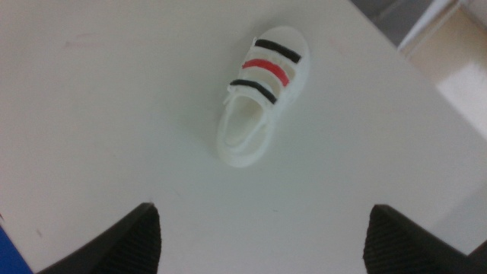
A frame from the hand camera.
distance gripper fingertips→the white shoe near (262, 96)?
0.157 m
